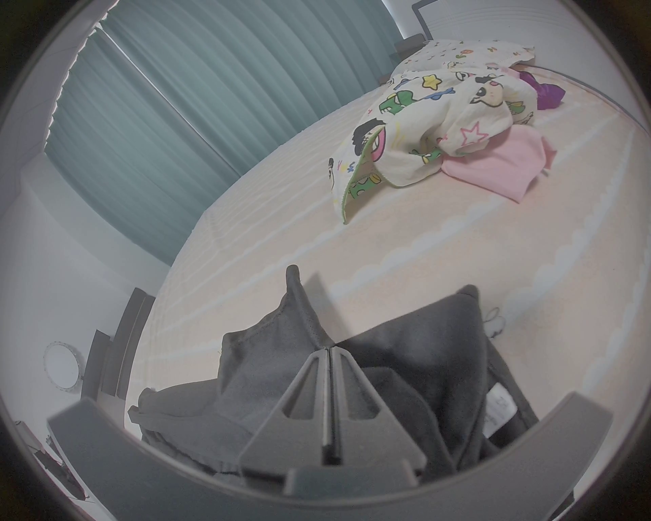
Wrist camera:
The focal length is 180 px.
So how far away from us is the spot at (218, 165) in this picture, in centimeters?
125.5 centimeters
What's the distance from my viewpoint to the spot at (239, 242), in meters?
0.341 meters
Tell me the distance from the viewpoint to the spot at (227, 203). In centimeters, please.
68.7 centimeters
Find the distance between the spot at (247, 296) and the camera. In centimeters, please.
22.2 centimeters
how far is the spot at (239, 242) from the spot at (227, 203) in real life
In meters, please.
0.476 meters
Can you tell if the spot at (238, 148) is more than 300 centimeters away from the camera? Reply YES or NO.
NO
